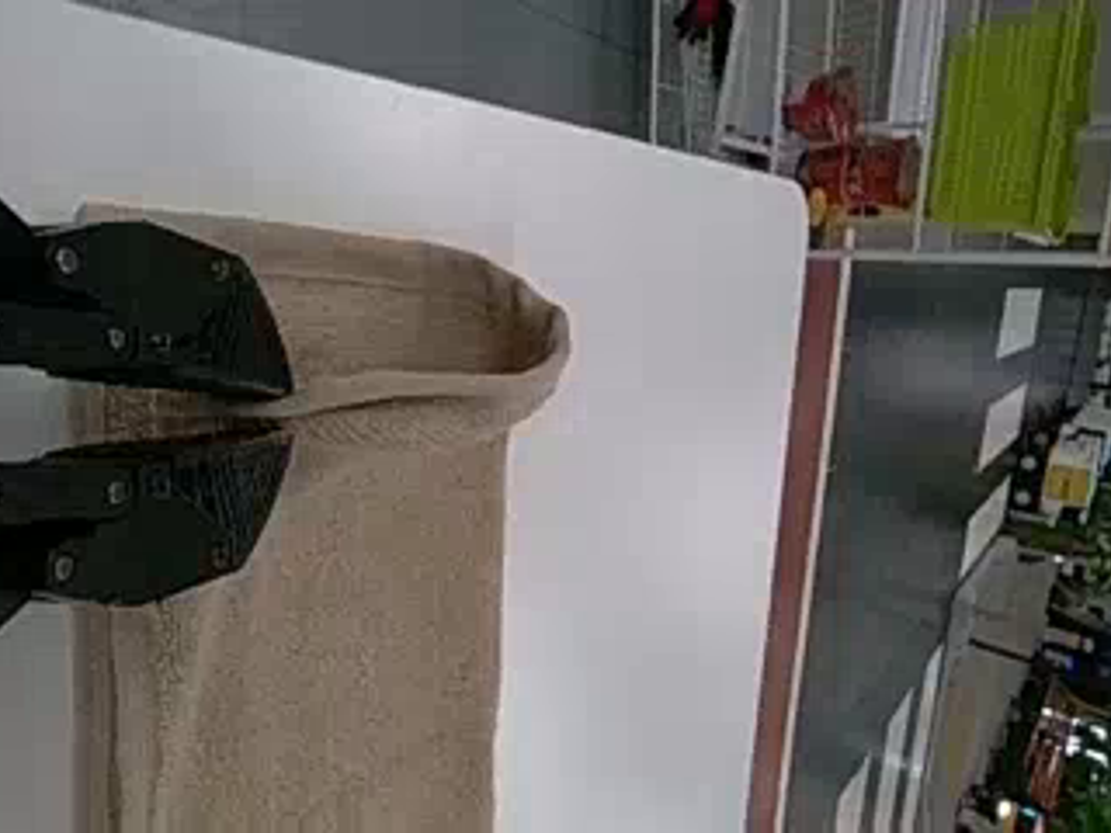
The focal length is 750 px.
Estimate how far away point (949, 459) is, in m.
5.000
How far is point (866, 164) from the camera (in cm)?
143.0
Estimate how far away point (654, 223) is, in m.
0.391
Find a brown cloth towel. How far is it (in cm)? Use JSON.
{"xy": [286, 695], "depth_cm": 25.8}
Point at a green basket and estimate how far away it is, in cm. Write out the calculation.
Pixel: (1018, 88)
Endpoints: (941, 102), (1085, 123)
Size in pixels = sqrt((1085 - 941)**2 + (123 - 102)**2) = 146 px
Real size ~ 23.0 cm
Depth = focal length * real size / size in pixels = 750 * 23.0 / 146 = 118.2 cm
